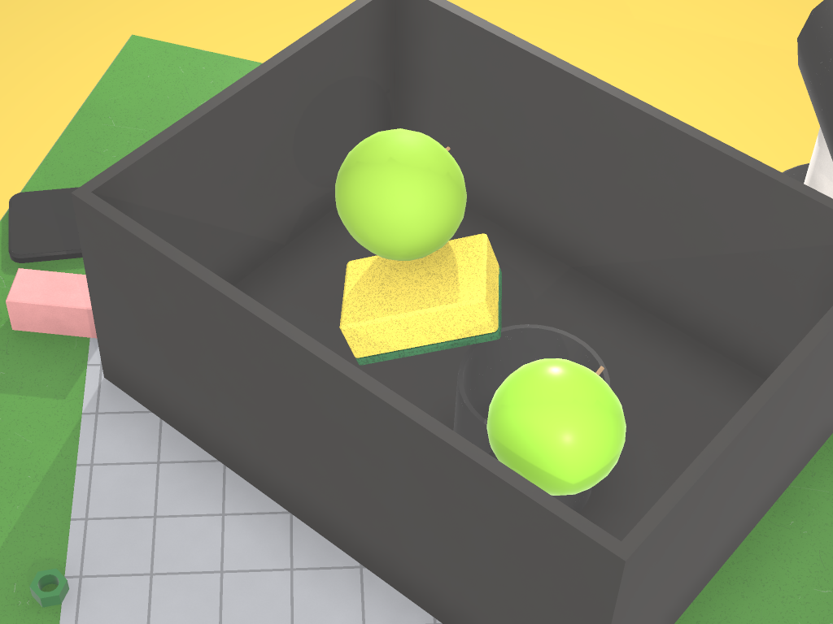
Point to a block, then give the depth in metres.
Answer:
[50,303], 1.060 metres

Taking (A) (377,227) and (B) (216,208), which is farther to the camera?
(B) (216,208)

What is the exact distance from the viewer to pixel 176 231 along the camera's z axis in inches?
40.38

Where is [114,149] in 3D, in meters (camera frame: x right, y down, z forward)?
(-0.235, -0.127, 1.216)

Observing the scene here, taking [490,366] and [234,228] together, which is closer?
[490,366]

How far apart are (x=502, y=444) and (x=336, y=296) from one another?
11.41 inches

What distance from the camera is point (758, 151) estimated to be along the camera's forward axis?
7.268 ft

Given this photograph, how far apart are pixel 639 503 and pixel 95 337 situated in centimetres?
38.7

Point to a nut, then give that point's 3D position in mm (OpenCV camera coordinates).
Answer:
(45, 580), at (-223, 162, 942)

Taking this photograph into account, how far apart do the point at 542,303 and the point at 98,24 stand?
56.77 inches

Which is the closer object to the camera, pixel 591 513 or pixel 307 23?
pixel 591 513

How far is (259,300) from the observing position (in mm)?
1107

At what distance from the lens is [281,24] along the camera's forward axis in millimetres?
2380

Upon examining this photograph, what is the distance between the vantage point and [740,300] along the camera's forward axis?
1.04 meters

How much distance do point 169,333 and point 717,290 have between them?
1.203 ft

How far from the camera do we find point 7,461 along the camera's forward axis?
1008 mm

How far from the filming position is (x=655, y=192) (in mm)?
1037

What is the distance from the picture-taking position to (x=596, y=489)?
1003 mm

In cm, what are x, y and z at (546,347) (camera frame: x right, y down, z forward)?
(8.1, 2.2, 98.1)
